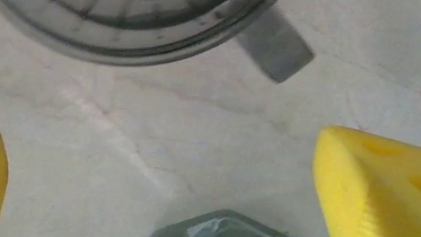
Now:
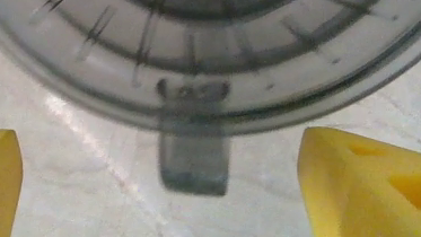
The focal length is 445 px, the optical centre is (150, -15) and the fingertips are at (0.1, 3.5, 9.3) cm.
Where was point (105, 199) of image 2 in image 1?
[92, 126]
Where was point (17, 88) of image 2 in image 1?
[19, 43]
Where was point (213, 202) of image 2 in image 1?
[177, 122]
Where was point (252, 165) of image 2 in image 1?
[205, 88]
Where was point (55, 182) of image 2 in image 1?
[51, 115]
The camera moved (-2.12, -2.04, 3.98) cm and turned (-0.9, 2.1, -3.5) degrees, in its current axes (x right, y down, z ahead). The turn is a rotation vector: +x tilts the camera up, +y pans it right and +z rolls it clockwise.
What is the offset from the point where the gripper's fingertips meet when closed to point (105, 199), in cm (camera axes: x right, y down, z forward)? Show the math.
Match in image 1: (92, 126)
Lens distortion: small
Corrected for the turn = (92, 126) rotated by (0.9, -2.1, 3.5) degrees = (67, 115)
Parallax in y = 115 - 199 = -84 px
Pixels from centre = 115 - (-15) = 130 px
Depth = (focal length * move down - pixels from centre * move ahead) / parallax = (445 * (-2.04) - 130 * 3.98) / (-84) = (-907.8 - 517.4) / (-84) = -1425.2 / (-84) = 17.0 cm
Right of the camera = (x - centre x) * depth / focal length = (105 - 150) * 17.0 / 445 = -1.7 cm
Down from the camera = (y - centre y) * depth / focal length = (199 - (-15)) * 17.0 / 445 = 8.2 cm
Offset = (right, down, depth) - fingertips = (-1.7, 8.2, 17.0) - (0.1, 3.5, 9.3) = (-1.8, 4.7, 7.7) cm
Between the fingers? no
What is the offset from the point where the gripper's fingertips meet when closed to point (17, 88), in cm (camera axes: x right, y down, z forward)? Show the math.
Match in image 1: (19, 43)
Lens distortion: small
Corrected for the turn = (19, 43) rotated by (0.9, -2.1, 3.5) degrees = (-2, 28)
Parallax in y = 28 - 88 = -60 px
Pixels from centre = 28 - (-15) = 43 px
Depth = (focal length * move down - pixels from centre * move ahead) / parallax = (445 * (-2.04) - 43 * 3.98) / (-60) = (-907.8 - 171.14) / (-60) = -1078.94 / (-60) = 18.0 cm
Right of the camera = (x - centre x) * depth / focal length = (17 - 150) * 18.0 / 445 = -5.4 cm
Down from the camera = (y - centre y) * depth / focal length = (88 - (-15)) * 18.0 / 445 = 4.2 cm
Offset = (right, down, depth) - fingertips = (-5.4, 4.2, 18.0) - (0.1, 3.5, 9.3) = (-5.5, 0.7, 8.7) cm
Between the fingers? no
